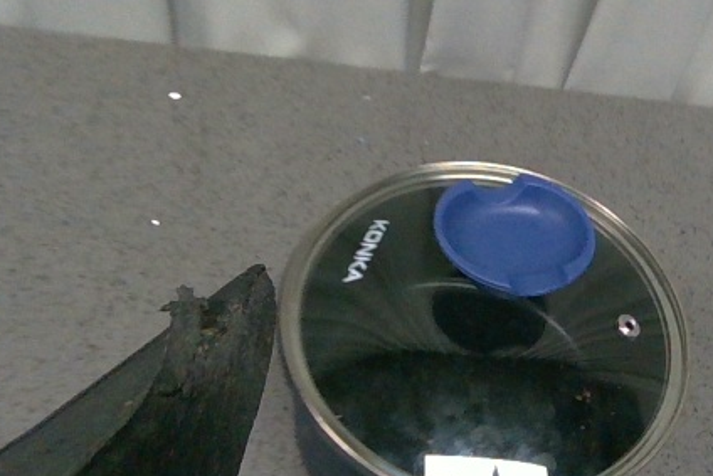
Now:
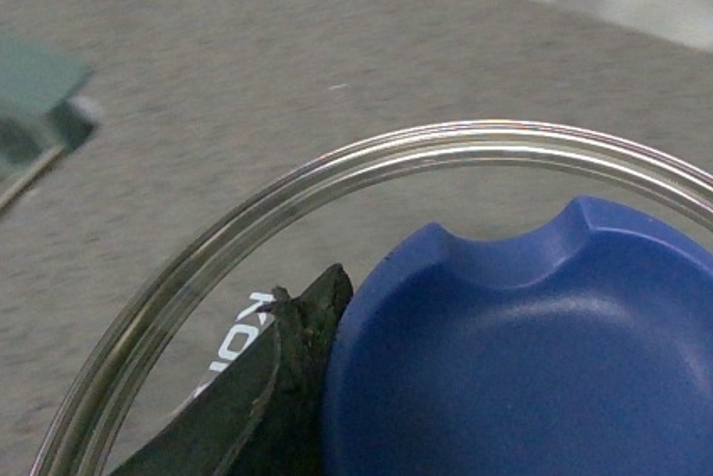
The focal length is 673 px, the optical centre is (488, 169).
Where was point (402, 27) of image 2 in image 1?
[35, 72]
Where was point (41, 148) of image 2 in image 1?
out of view
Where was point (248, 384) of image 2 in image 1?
on the gripper
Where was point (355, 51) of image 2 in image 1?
out of view
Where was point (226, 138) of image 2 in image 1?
out of view
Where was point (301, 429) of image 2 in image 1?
on the gripper
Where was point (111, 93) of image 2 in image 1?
out of view
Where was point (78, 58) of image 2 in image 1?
out of view
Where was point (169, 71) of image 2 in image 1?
out of view
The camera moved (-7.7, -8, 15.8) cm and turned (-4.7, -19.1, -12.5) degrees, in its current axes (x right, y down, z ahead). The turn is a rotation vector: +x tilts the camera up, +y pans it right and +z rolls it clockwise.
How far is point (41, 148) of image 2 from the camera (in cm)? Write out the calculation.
Same point in image 1: out of view, so can't triangulate
Depth by eye ≈ 32.6 cm
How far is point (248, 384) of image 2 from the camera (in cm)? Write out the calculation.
Same point in image 1: it moves with the camera, so can't triangulate
Depth by eye ≈ 7.4 cm
